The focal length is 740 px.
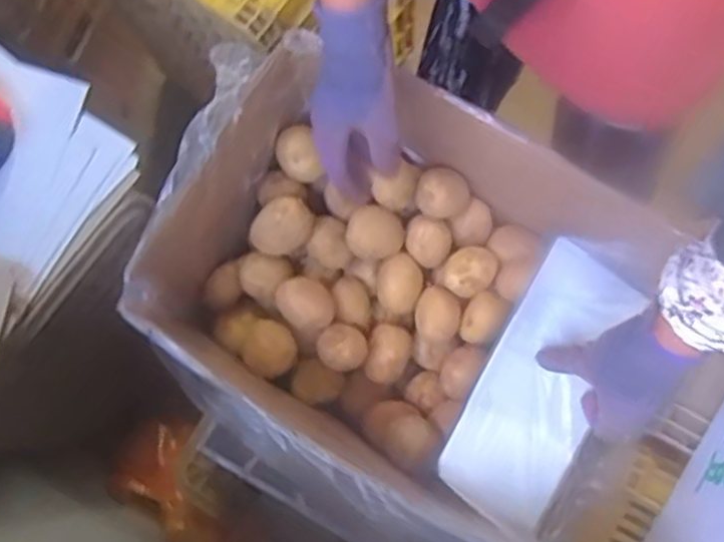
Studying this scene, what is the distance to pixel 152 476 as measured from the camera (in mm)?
1099

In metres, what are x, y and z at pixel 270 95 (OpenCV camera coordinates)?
(-0.080, -0.154, 0.647)

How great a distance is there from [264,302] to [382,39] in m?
0.305

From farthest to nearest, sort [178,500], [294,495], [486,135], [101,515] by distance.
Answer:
[178,500] > [101,515] > [294,495] > [486,135]

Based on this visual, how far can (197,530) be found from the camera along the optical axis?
1050 mm

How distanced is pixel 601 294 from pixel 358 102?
285 millimetres

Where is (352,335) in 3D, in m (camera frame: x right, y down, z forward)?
(-0.009, 0.060, 0.699)

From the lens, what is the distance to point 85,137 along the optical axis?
803mm

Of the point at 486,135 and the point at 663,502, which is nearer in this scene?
the point at 486,135

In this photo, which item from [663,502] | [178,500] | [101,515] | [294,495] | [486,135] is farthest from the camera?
[178,500]

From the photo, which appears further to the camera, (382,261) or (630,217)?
(382,261)

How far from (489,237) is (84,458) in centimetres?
66.8

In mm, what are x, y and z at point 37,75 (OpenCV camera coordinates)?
(-353, -214, 818)

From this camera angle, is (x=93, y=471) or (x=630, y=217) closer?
(x=630, y=217)

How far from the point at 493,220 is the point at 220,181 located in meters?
0.275

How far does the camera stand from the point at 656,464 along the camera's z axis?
2.374 ft

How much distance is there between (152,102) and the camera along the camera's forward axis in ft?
4.567

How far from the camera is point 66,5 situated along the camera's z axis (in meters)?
1.327

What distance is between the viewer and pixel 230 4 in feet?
2.751

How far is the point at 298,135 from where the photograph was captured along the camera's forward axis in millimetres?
700

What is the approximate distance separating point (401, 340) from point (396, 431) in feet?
0.295

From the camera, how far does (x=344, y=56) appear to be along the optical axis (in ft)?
1.752

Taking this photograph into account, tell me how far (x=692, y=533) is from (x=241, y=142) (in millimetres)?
502
